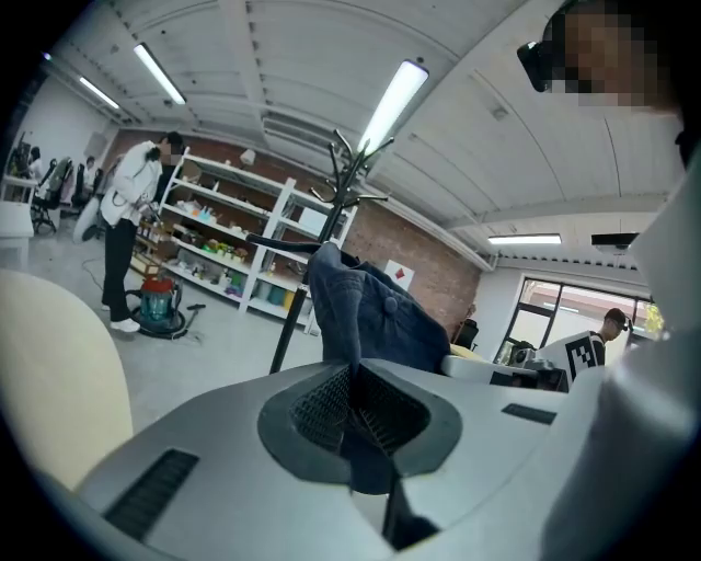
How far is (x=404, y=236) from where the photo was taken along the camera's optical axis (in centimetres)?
321.9

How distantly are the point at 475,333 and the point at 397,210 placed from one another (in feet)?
11.747

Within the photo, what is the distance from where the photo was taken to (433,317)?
3.722 metres

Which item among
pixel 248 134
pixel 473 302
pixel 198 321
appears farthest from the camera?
pixel 473 302

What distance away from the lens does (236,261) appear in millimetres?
2145

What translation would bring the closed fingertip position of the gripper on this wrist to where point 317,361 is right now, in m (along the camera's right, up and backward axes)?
(-0.406, -0.908, -1.644)

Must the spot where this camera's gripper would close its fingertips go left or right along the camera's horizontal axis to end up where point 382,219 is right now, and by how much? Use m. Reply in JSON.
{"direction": "right", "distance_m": 0.568}

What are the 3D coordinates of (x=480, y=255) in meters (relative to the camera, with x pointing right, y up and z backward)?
(3.482, 0.555, -3.895)

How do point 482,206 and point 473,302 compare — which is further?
point 473,302

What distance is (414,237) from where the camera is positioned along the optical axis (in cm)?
328.7

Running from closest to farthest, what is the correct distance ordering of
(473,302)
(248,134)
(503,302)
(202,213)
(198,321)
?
(198,321), (202,213), (248,134), (503,302), (473,302)

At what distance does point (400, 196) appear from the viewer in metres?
3.171

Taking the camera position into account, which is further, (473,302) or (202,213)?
(473,302)

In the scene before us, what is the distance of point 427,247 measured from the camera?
3414mm

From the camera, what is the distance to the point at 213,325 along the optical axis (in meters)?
1.429

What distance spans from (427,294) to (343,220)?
246.6cm

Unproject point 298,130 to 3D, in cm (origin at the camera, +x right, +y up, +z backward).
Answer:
(-73.3, 198.6, -180.0)

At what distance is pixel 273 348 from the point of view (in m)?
1.609

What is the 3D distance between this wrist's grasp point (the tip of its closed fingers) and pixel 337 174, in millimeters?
686

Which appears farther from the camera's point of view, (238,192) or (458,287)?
(458,287)

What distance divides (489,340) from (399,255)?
316.7 cm

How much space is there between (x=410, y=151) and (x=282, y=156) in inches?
80.34

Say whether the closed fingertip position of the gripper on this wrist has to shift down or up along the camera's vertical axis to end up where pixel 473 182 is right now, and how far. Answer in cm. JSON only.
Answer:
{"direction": "up", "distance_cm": 133.2}

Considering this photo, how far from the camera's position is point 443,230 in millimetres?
2956

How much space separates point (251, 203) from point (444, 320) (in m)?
4.770

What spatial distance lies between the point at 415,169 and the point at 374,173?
2.068 feet

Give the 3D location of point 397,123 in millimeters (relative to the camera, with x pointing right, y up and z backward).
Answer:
(501, 1716, -1452)
